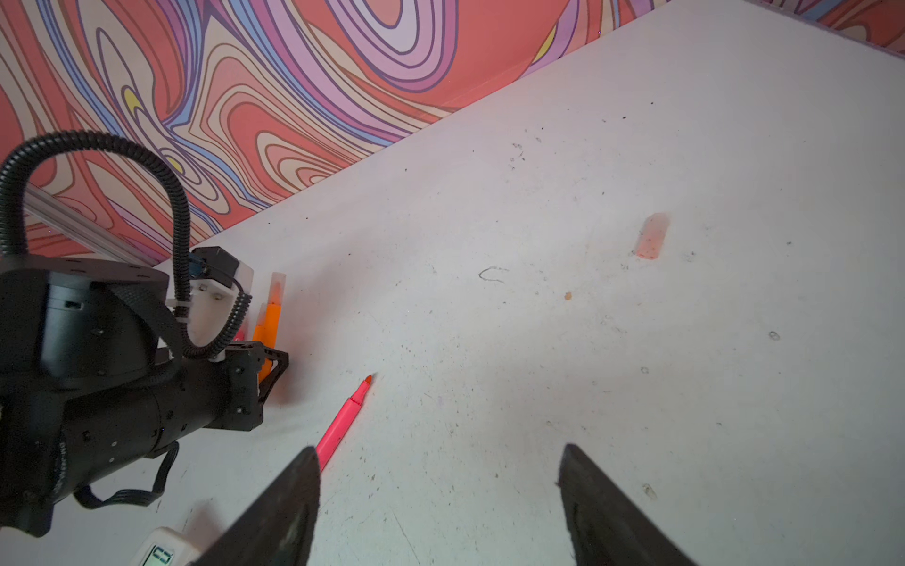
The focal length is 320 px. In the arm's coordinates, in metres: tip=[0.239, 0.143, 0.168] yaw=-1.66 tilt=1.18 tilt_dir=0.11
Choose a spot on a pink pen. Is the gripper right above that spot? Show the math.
Pink pen: pixel (350, 409)
Going straight down, the gripper lands at: (531, 508)
Error right in the picture ≈ -0.148 m
Error up in the picture ≈ 0.076 m
Picture right, in the arm's axes = (cos(yaw), sin(yaw)) = (cos(-1.66), sin(-1.66)) = (-0.089, -0.996)
Picture up, in the arm's axes = (-sin(yaw), cos(yaw)) = (0.996, -0.089)
Move = error right × picture right + error up × picture up = -0.148 × (-0.089, -0.996) + 0.076 × (0.996, -0.089) = (0.089, 0.141) m
Target = tip + move = (0.239, 0.143) + (0.089, 0.141) = (0.328, 0.284) m
Distance to move = √(0.089² + 0.141²) = 0.167 m
Lined up (within 0.02 m)? 0.167 ≥ 0.02, so no
